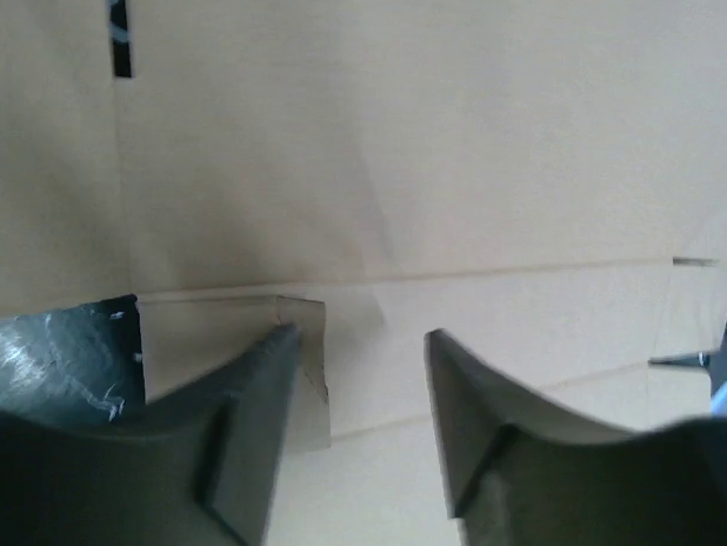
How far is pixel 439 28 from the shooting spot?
0.15 m

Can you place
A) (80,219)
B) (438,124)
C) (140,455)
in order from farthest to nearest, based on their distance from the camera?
(438,124)
(80,219)
(140,455)

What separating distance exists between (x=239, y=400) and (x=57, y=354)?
0.07 meters

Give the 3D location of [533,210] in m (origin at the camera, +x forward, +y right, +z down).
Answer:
(0.191, 0.071, -0.026)

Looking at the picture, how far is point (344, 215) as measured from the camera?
0.15m

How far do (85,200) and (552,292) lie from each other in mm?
184

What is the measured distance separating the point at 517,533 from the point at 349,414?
0.10 metres

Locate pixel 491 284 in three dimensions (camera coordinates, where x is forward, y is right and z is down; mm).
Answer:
(191, 53, 5)

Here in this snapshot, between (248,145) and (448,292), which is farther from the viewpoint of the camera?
(448,292)

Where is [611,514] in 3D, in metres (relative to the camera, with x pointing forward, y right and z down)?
(0.052, 0.029, 0.028)

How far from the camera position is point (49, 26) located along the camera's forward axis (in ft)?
0.35

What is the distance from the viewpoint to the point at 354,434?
0.18 metres

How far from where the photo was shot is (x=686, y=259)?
247mm

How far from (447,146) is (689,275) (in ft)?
0.59

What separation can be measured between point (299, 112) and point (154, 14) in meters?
0.04

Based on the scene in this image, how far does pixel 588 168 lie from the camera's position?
19.8 cm

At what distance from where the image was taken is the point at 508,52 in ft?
0.54

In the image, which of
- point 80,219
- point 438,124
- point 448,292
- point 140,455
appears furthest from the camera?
point 448,292

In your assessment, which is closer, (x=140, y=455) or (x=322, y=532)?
(x=140, y=455)

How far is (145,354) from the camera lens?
13.7 cm

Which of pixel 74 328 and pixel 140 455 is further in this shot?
pixel 74 328

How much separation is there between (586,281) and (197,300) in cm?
17.4

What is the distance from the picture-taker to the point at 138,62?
11.8 centimetres
